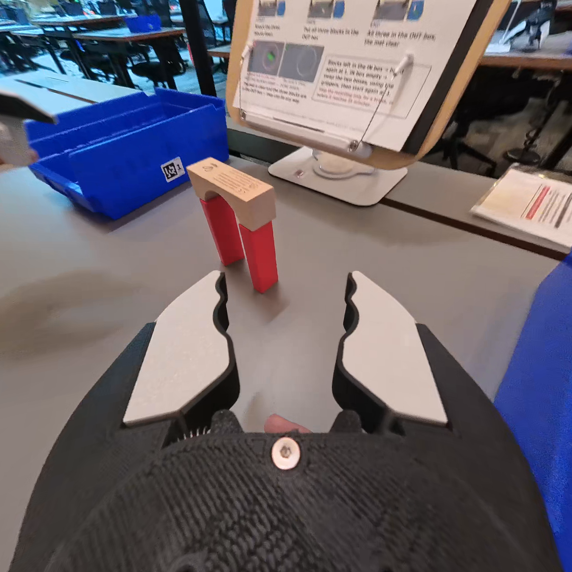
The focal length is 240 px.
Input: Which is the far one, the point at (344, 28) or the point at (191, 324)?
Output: point at (344, 28)
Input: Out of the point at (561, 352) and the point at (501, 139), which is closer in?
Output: point at (561, 352)
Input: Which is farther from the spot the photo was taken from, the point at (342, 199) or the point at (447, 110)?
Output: point at (342, 199)
